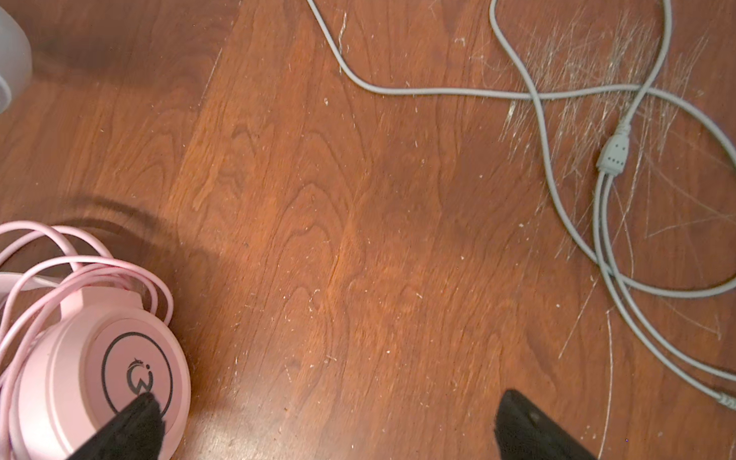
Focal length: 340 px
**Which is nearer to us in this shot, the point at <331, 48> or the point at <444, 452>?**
the point at <444, 452>

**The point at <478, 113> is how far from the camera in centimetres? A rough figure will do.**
about 27 centimetres

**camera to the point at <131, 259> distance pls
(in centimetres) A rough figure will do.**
about 25 centimetres

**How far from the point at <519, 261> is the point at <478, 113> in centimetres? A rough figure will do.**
about 11 centimetres

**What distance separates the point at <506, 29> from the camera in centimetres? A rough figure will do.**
about 28 centimetres

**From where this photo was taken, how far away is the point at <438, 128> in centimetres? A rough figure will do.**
about 27 centimetres

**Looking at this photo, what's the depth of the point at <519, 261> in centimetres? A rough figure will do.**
about 26 centimetres

